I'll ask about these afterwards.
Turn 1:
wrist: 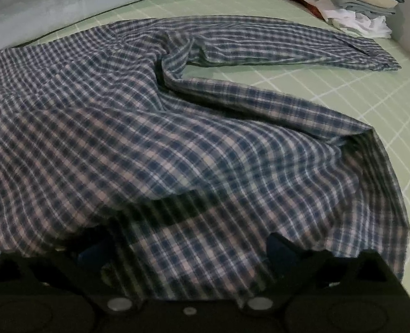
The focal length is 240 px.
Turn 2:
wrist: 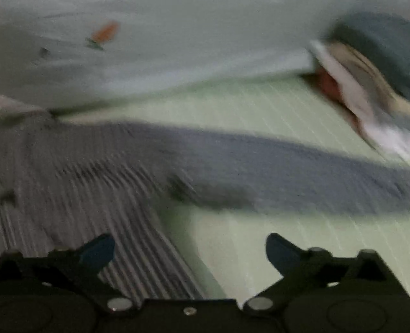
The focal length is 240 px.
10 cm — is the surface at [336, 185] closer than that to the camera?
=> no
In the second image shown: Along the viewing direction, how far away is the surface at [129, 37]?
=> 35.1 cm
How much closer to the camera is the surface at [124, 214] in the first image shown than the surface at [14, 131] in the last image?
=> 15.6 cm
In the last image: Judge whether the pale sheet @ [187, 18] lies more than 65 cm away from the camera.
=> no
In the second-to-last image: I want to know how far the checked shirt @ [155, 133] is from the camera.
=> 13.2 cm
